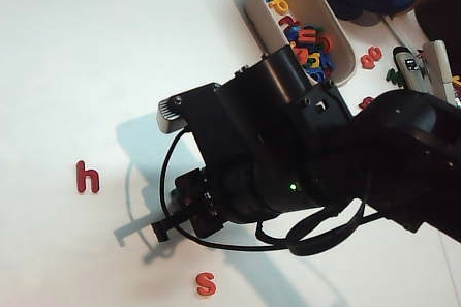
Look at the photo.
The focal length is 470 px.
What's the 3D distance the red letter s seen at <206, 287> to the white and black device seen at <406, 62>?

I get 0.518m.

